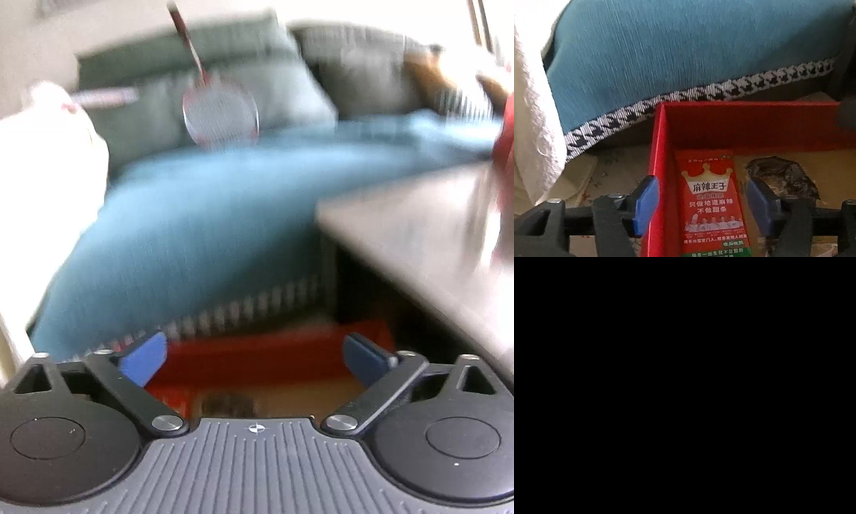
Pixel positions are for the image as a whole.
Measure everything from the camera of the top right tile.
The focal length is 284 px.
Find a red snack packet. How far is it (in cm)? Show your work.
Position in the image: (714, 204)
Edge pixels: (679, 207), (741, 204)
Apparent size = √((741 − 679)² + (207 − 204)²) = 62 px
True size ≈ 5.7 cm
Distance = focal length × true size / apparent size = 284 × 5.7 / 62 = 26.1 cm
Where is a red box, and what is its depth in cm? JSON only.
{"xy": [776, 124], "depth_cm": 28.2}
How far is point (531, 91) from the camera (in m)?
0.171
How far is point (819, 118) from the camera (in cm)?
27.8
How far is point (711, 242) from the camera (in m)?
0.224
